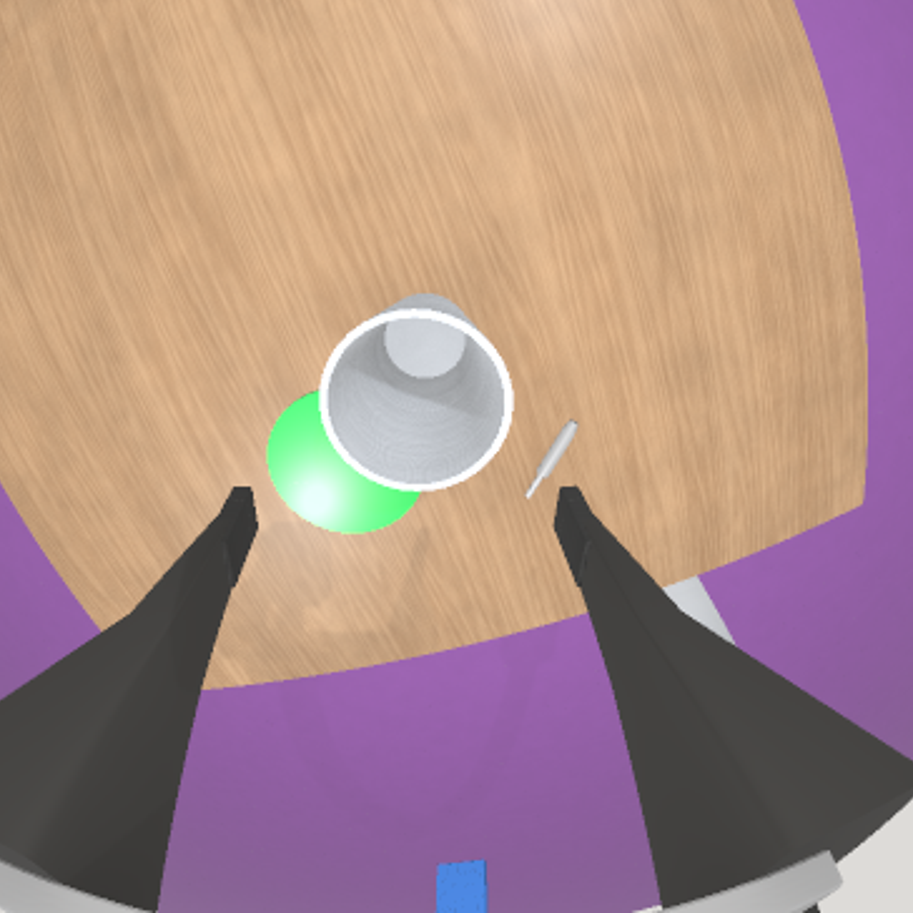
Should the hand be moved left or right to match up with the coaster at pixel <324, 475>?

left

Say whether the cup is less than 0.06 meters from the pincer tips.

no

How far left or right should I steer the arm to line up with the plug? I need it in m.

right by 0.085 meters

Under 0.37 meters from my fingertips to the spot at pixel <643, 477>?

yes

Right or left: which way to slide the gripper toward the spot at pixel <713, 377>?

right

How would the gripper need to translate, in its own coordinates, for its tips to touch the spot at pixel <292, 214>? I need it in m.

left by 0.060 meters, up by 0.067 meters, forward by 0.178 meters

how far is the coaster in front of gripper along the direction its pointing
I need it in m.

0.170 meters

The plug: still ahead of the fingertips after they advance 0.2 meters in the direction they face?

no

